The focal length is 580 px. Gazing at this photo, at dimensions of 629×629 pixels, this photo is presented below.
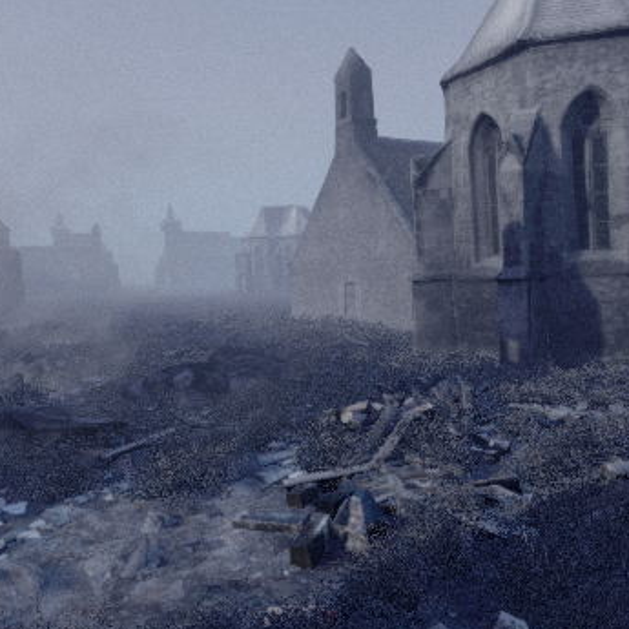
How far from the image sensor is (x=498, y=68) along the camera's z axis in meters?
13.4

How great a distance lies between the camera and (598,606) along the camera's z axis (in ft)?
12.7

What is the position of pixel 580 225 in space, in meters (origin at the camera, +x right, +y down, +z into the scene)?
(6.20, -2.08, 12.93)

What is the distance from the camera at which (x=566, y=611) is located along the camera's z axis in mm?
4061

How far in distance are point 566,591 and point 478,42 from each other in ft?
46.2

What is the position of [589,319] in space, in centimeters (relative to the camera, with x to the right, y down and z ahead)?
(624, 11, 1266)

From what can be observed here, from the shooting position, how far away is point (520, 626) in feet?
11.3

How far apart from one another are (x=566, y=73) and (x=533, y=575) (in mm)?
11602

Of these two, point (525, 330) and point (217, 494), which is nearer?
point (217, 494)

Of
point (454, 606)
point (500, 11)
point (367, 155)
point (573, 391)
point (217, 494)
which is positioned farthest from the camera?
point (367, 155)

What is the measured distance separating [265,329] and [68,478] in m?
20.7

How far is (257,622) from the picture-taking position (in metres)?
4.48

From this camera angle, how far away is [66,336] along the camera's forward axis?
26.8 meters

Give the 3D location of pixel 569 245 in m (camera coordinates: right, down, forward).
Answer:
(5.90, -1.61, 12.87)

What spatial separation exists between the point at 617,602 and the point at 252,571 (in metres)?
3.01

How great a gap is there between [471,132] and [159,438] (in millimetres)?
10507

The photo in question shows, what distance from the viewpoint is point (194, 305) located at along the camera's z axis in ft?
180

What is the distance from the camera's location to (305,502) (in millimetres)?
6677

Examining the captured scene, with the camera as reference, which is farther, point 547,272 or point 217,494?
point 547,272

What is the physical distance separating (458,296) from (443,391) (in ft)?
18.4

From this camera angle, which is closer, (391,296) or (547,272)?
(547,272)

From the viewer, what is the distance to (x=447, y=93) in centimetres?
1512

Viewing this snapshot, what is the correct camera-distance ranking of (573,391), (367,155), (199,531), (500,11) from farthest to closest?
(367,155) > (500,11) > (573,391) > (199,531)
